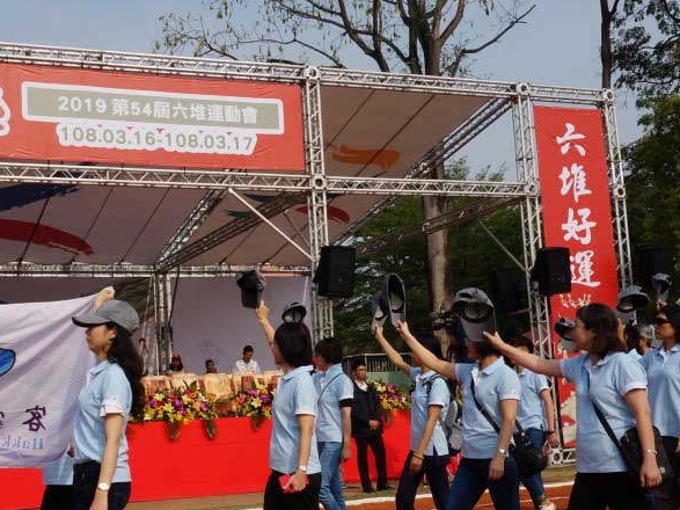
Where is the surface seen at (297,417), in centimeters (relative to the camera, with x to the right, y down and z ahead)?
(-26, 98, 591)

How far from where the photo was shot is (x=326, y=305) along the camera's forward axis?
47.2ft

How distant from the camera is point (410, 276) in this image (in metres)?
39.1

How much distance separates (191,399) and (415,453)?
275 inches

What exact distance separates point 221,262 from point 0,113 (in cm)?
960

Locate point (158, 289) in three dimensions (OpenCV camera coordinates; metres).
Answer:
(-4.03, 0.76, 21.72)

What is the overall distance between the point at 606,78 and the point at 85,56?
21.1m

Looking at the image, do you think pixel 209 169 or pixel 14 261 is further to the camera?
pixel 14 261

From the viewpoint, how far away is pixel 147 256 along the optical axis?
69.4 ft

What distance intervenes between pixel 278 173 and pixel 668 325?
788 cm

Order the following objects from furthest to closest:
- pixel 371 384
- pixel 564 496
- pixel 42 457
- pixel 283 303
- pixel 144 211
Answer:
1. pixel 283 303
2. pixel 144 211
3. pixel 371 384
4. pixel 564 496
5. pixel 42 457

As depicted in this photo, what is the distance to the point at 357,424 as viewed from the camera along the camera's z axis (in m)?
12.4

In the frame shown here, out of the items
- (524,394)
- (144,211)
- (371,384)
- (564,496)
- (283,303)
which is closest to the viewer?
(524,394)

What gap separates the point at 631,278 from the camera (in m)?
18.1

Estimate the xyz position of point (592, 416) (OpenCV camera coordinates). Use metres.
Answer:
(1.36, 0.88, 5.47)

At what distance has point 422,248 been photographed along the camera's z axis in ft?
126

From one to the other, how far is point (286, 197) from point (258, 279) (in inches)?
275

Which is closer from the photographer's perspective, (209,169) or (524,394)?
(524,394)

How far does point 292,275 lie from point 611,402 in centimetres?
1705

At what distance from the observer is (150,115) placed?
1370cm

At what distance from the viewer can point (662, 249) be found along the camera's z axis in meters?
14.9

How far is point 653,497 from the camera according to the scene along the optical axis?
282 inches

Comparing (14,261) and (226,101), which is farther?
(14,261)
